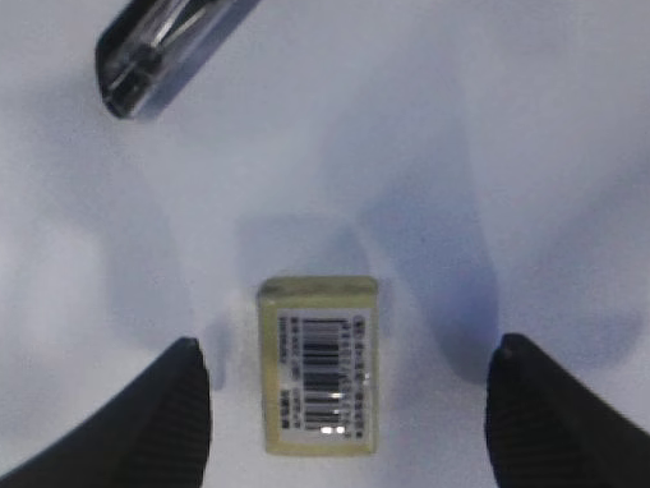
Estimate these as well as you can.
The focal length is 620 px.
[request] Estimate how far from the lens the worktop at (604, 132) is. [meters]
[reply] 0.110
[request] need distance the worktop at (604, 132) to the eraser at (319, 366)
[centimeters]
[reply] 6.6
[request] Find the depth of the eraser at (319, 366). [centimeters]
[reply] 11.5
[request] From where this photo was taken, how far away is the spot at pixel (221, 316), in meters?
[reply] 0.127
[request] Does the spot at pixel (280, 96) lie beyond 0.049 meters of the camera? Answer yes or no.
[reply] Yes
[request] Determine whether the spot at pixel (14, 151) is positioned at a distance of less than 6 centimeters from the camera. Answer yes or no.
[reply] No
